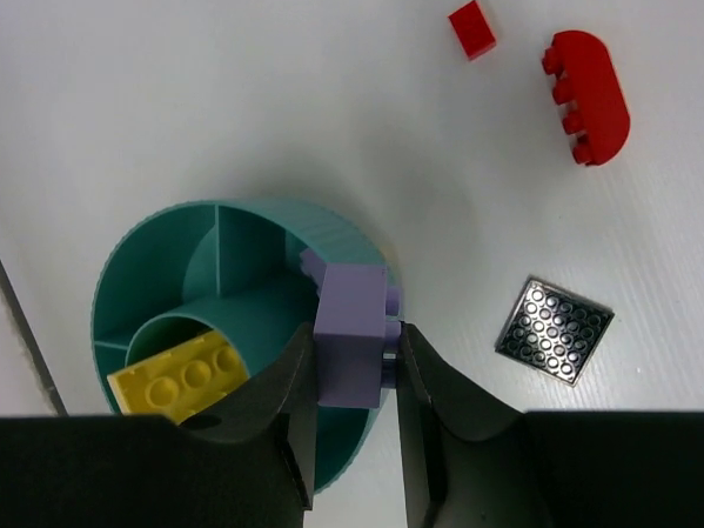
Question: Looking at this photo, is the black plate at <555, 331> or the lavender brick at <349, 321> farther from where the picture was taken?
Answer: The black plate, it's more distant.

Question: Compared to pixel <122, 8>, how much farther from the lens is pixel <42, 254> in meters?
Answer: About 0.056 metres further away.

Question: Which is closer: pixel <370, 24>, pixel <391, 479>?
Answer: Pixel <370, 24>, it seems.

